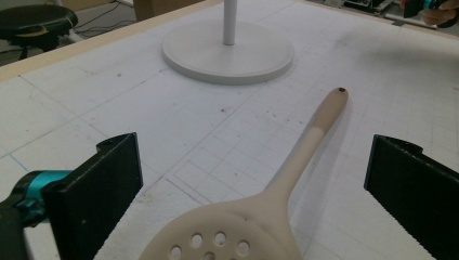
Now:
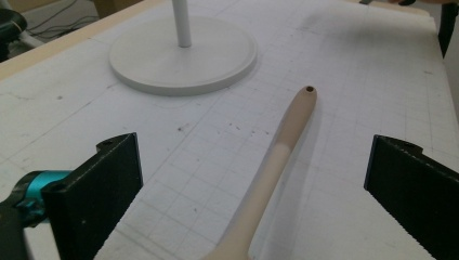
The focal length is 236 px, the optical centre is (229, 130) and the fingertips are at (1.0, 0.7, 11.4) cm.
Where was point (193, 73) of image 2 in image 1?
[235, 66]
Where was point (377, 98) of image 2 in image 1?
[405, 105]
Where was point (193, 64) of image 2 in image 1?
[235, 59]
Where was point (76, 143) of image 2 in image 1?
[133, 112]
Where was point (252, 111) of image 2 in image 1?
[287, 103]
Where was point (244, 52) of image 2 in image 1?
[281, 55]
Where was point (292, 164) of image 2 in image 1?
[323, 149]
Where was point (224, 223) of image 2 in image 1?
[261, 187]
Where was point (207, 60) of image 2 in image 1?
[248, 57]
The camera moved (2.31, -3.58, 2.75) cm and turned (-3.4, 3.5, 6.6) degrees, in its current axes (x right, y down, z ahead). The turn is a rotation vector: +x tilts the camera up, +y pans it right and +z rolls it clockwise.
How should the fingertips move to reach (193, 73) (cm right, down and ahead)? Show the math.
Same point in image 1: (235, 66)
Lens distortion: small
Without the rotation = (235, 66) rotated by (3.4, -3.5, -6.6) degrees = (212, 51)
Shift in y = 51 − 73 = -22 px
Pixels from centre = 51 − 130 = -79 px
Depth = (focal length × move down − pixels from centre × move ahead) ÷ shift = (236 × (-3.58) − (-79) × 2.75) ÷ (-22) = (-844.88 − (-217.25)) ÷ (-22) = -627.63 ÷ (-22) = 28.5 cm
Right of the camera = (x − centre x) × depth ÷ focal length = (193 − 229) × 28.5 ÷ 236 = -4.3 cm
Down from the camera = (y − centre y) × depth ÷ focal length = (73 − 130) × 28.5 ÷ 236 = -6.9 cm
From the fingertips = (right, down, depth) − fingertips = (-4.3, -6.9, 28.5) − (1.0, 0.7, 11.4) = (-5.3, -7.6, 17.1) cm
Would the fingertips close on that exact spot? no
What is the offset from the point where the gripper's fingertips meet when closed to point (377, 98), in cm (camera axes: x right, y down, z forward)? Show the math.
Same point in image 1: (405, 105)
Lens distortion: small
Without the rotation = (405, 105) rotated by (3.4, -3.5, -6.6) degrees = (381, 73)
Shift in y = 73 − 98 = -25 px
Pixels from centre = 73 − 130 = -57 px
Depth = (focal length × move down − pixels from centre × move ahead) ÷ shift = (236 × (-3.58) − (-57) × 2.75) ÷ (-25) = (-844.88 − (-156.75)) ÷ (-25) = -688.13 ÷ (-25) = 27.5 cm
Right of the camera ≈ 17.4 cm
Down from the camera ≈ -3.8 cm
From the fingertips = (right, down, depth) − fingertips = (17.4, -3.8, 27.5) − (1.0, 0.7, 11.4) = (16.4, -4.5, 16.1) cm
Would the fingertips close on that exact spot? no
